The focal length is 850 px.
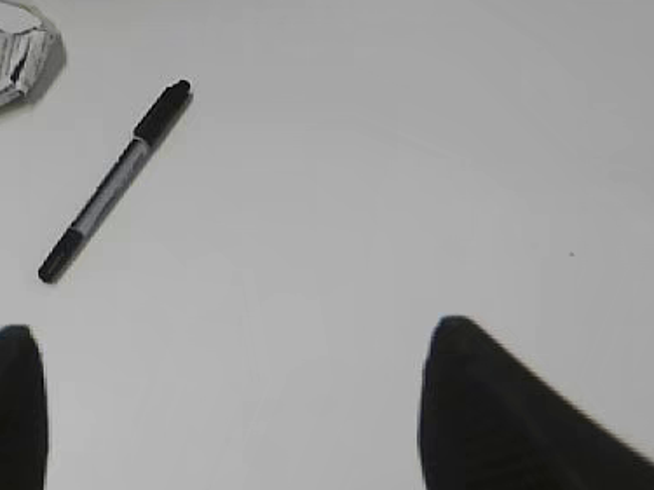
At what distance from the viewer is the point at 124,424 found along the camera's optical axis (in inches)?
13.77

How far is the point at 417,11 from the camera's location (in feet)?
1.657

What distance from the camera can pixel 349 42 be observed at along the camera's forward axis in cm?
48.8

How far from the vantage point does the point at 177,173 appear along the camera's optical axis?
427mm

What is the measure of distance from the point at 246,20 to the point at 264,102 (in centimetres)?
6.8

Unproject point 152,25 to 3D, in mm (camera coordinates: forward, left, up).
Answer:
(491, 102, 129)

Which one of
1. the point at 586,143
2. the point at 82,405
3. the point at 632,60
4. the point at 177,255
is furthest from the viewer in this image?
the point at 632,60

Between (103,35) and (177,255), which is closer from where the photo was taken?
(177,255)

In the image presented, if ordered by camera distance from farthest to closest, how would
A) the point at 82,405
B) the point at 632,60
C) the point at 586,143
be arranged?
the point at 632,60, the point at 586,143, the point at 82,405

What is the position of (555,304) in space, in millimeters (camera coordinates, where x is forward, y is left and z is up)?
(394, -101, -26)

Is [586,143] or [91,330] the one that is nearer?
[91,330]

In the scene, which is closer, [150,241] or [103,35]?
[150,241]

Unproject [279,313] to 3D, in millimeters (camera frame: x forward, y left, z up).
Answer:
(384, 21, -30)

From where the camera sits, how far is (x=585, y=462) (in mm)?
86

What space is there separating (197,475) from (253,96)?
0.210 m

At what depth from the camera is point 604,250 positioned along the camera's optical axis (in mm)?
413

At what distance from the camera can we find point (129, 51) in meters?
0.477

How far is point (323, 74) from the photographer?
47.3cm

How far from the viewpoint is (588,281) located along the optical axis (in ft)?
1.321

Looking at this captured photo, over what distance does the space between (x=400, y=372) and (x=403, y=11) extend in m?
0.235

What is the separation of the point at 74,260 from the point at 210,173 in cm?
8.1

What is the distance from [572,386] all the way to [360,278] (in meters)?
0.100
